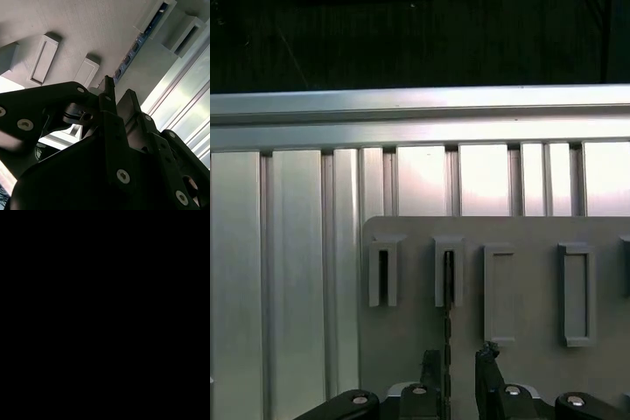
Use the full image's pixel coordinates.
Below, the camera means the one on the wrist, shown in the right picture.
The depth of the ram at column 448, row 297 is 19.2 cm.
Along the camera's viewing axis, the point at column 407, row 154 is 22.0 cm out.
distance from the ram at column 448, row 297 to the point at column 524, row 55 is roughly 102.4 cm
